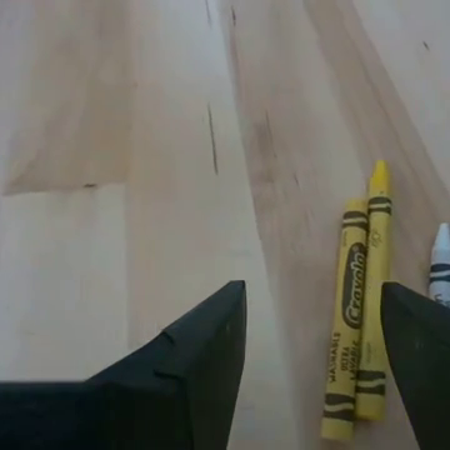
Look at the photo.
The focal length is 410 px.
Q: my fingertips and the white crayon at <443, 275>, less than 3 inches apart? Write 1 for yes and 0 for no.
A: 1
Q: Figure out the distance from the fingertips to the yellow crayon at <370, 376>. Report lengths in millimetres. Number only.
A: 29
